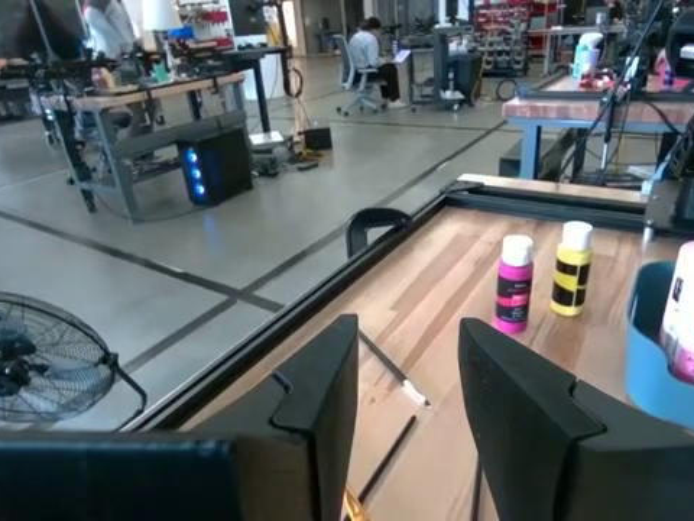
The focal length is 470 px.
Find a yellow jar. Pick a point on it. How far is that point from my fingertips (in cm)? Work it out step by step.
Where the fingertips would meet: at (410, 346), depth ~ 11.0 cm
Yellow jar: at (570, 269), depth ~ 47.8 cm
Ahead = object depth - fingertip depth = 47.8 - 11.0 = 36.8 cm
Right of the fingertips ~ 19.8 cm
Down from the fingertips ~ -1.4 cm
Distance = sqrt(ahead**2 + right**2 + down**2) = sqrt(36.8**2 + 19.8**2 + (-1.4)**2) = 41.8 cm
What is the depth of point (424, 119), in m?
5.547
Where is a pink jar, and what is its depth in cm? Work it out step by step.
Pixel: (516, 284)
Edges: (496, 282), (531, 285)
Apparent size = sqrt((531 - 496)**2 + (285 - 282)**2) = 35 px
Real size ~ 3.3 cm
Depth = focal length * real size / apparent size = 470 * 3.3 / 35 = 44.3 cm
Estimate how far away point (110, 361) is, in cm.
136.1
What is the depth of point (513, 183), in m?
0.869
